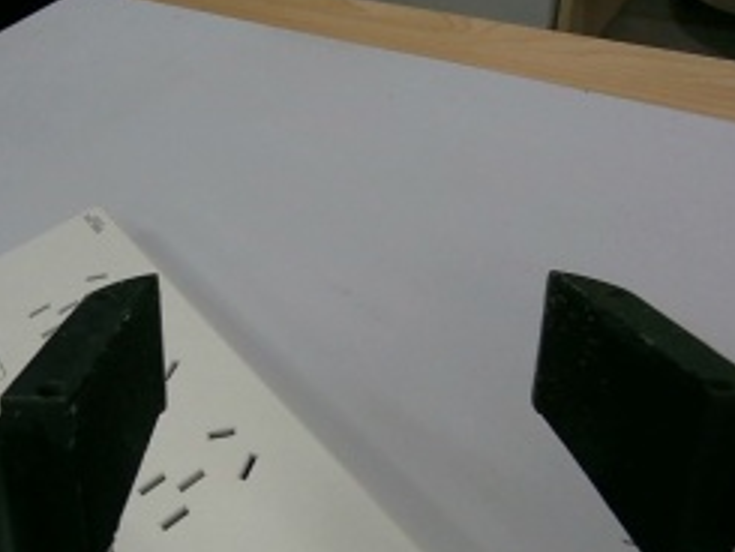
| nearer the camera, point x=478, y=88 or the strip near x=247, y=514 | the strip near x=247, y=514 |
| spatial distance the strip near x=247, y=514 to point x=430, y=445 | 6.4 centimetres |
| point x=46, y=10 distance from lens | 47.4 centimetres |
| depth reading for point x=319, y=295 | 25.0 centimetres |
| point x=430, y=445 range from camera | 20.3 centimetres |
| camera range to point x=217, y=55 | 39.8 centimetres |
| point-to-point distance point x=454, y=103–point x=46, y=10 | 34.1 centimetres |
